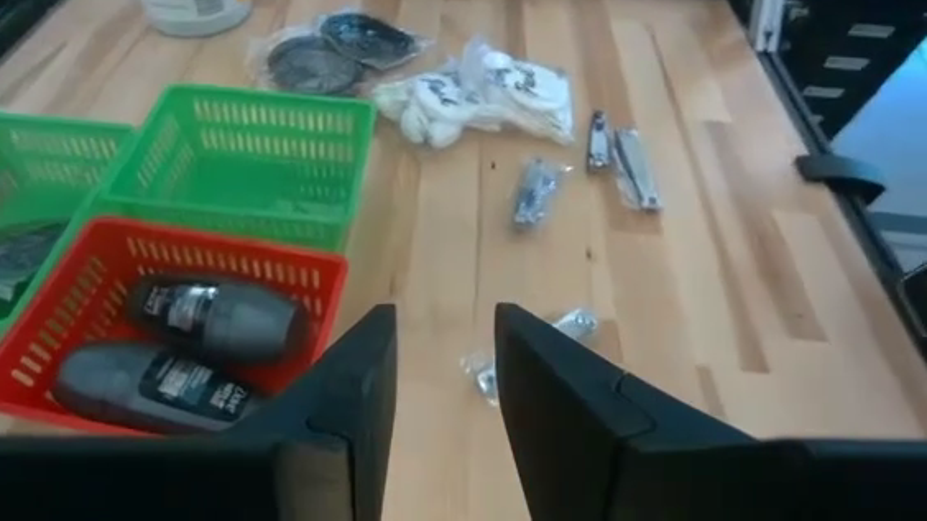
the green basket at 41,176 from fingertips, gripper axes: 27.3 cm to the left / 3.8 cm down / 27.4 cm forward
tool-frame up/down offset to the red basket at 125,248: 6.1 cm down
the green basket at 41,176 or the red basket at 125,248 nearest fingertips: The red basket
